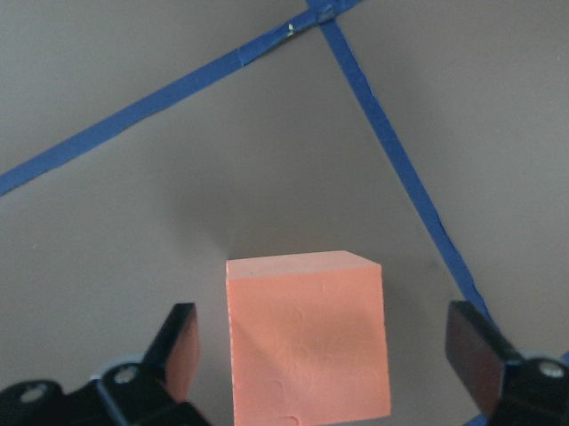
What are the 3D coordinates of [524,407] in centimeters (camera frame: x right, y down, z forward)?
(4.6, 3.9, 8.2)

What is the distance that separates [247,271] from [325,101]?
0.333ft

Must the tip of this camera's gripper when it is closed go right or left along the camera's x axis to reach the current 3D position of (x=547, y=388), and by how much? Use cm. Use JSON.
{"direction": "right", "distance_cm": 4.6}

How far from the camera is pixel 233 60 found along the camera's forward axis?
0.21m

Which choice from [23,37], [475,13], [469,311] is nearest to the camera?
[469,311]

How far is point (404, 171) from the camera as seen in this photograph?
224 millimetres

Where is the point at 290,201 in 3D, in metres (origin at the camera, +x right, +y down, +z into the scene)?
(-0.001, -0.006, 0.217)

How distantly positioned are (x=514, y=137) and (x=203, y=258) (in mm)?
183

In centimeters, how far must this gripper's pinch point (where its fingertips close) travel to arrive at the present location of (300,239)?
6.4

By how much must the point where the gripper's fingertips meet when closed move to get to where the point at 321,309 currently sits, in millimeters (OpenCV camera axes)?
(0, -2, -2)

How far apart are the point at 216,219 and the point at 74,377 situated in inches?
4.14

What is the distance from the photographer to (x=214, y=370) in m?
0.21

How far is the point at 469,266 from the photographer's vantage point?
231 millimetres

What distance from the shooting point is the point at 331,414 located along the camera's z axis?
0.521ft

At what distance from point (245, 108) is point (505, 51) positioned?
14.8 cm

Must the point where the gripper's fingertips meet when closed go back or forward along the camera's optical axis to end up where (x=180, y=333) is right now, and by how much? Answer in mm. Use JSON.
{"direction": "back", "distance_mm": 35}

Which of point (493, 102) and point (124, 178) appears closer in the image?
point (124, 178)

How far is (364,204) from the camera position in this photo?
22.2cm

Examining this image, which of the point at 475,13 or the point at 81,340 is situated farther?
the point at 475,13

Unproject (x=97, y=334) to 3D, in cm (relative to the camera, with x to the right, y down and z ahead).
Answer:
(-9.7, 6.1, 20.7)

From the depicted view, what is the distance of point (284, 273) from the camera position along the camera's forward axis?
15.8cm

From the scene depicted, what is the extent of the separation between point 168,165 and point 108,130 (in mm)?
33

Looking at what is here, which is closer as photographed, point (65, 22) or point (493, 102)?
point (65, 22)

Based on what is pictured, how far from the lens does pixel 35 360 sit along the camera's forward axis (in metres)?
0.20

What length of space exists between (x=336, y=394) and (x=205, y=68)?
0.16 metres

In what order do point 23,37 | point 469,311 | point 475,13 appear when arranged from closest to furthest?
point 469,311 < point 23,37 < point 475,13

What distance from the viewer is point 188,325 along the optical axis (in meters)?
0.13
